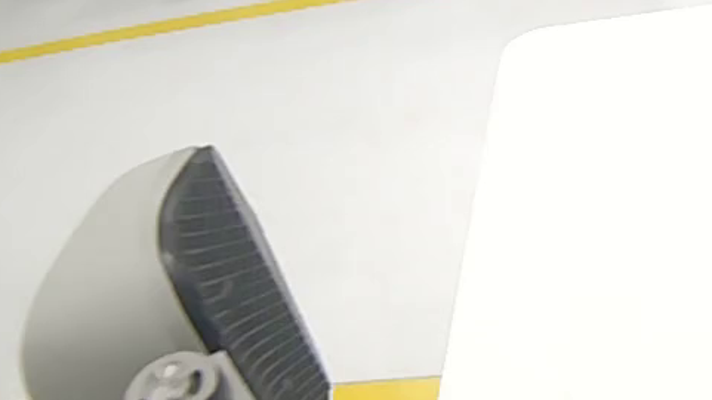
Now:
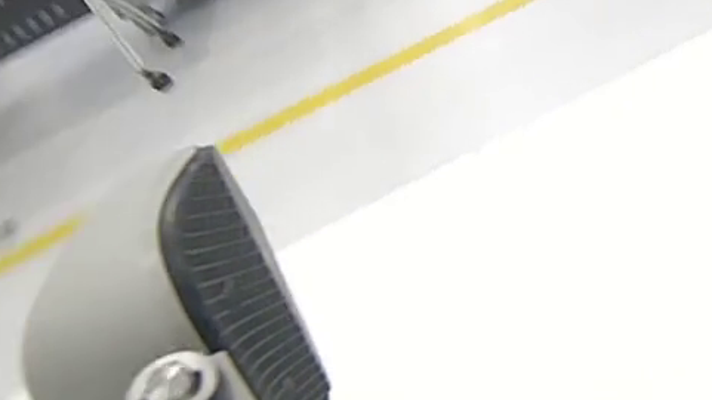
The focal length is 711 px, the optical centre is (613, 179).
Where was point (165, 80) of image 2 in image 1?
out of view
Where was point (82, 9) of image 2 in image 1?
out of view
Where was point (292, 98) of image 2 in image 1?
out of view
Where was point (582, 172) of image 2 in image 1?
out of view
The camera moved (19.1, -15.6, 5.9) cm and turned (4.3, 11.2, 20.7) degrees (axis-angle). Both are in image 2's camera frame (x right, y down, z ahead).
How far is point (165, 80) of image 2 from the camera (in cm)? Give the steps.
In image 1: out of view, so can't triangulate
Depth: about 253.8 cm
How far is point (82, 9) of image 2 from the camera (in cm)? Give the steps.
In image 1: out of view, so can't triangulate
Depth: about 245.2 cm
